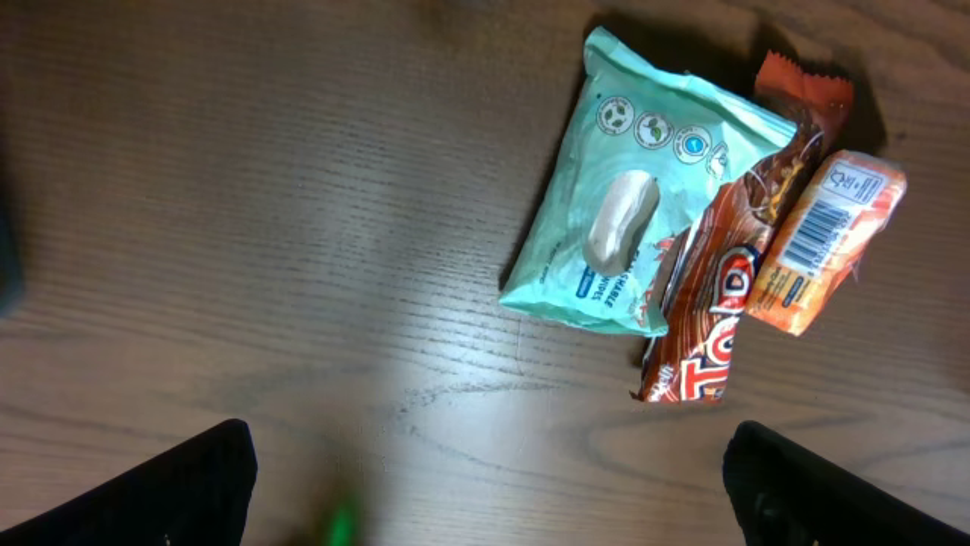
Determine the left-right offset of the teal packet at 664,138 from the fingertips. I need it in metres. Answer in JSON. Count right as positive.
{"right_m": 0.065}

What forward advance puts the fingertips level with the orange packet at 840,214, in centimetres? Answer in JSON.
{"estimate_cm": 12.1}

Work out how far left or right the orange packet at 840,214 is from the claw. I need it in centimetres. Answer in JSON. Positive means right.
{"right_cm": 14.6}

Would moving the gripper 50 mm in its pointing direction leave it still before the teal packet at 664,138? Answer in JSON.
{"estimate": true}

